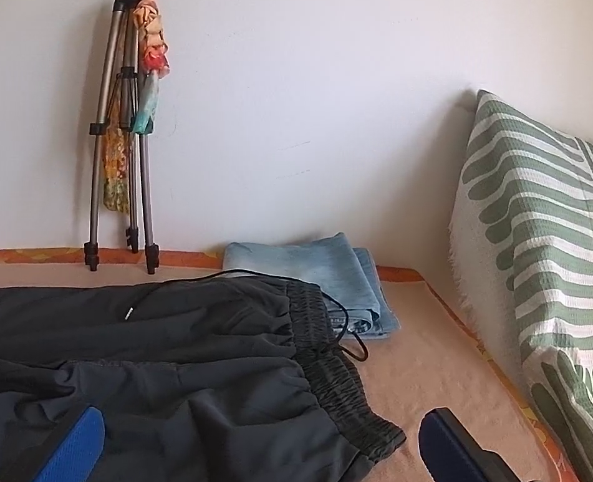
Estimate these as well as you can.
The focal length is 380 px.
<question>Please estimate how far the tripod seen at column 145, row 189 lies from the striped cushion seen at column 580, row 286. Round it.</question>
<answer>Looks like 77 centimetres.</answer>
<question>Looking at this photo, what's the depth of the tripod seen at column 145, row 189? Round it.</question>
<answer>The camera is 59 centimetres from the tripod seen at column 145, row 189.</answer>
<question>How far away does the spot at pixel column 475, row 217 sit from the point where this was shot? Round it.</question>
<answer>The depth is 67 centimetres.</answer>
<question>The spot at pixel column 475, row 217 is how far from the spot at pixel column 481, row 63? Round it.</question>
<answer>Around 34 centimetres.</answer>
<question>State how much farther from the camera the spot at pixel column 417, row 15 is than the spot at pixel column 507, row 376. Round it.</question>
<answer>The spot at pixel column 417, row 15 is 12 centimetres farther back.</answer>
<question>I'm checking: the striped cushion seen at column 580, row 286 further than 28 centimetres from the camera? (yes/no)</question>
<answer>yes</answer>
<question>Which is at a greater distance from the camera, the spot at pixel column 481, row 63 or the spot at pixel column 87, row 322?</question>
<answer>The spot at pixel column 481, row 63 is the more distant one.</answer>
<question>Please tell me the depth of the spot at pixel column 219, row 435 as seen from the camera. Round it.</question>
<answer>Looks like 30 centimetres.</answer>
